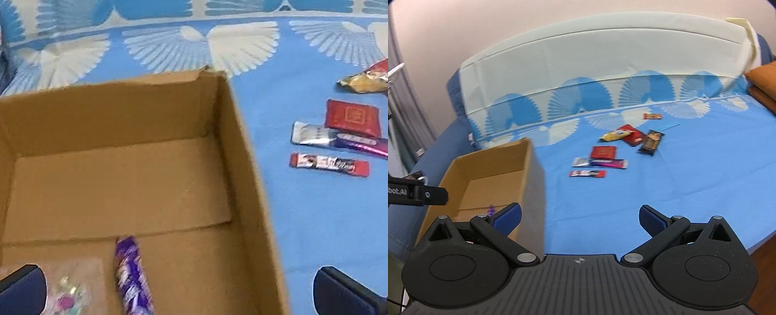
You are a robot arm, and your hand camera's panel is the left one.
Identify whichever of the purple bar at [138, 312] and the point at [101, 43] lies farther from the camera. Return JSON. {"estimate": "point at [101, 43]"}
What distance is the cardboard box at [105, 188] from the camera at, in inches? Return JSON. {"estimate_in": 19}
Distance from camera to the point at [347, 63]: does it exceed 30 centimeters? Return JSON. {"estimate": true}
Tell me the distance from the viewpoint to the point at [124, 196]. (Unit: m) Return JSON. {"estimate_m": 0.47}
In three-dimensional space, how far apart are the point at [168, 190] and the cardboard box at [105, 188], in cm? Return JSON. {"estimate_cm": 8}
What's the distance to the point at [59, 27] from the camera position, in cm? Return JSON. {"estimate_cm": 68}
